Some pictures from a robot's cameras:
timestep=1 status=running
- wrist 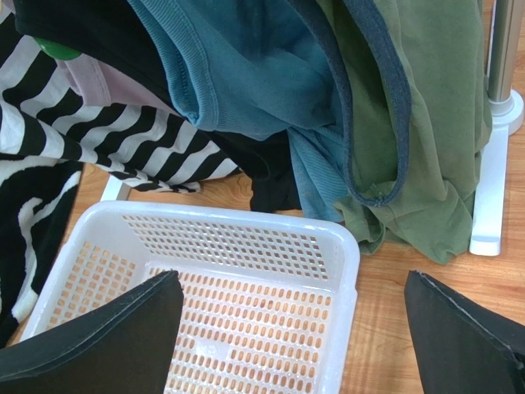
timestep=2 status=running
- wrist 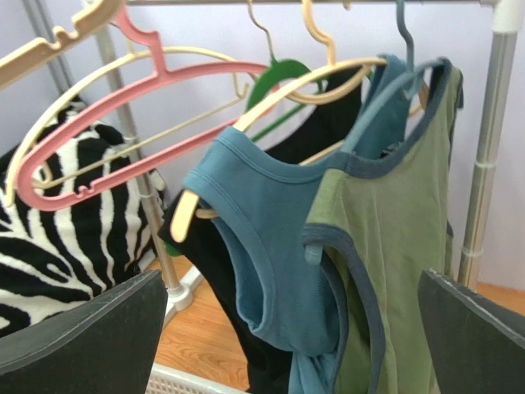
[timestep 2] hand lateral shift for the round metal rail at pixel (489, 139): Right 19.4 cm.
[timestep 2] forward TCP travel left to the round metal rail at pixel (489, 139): 26.5 cm.
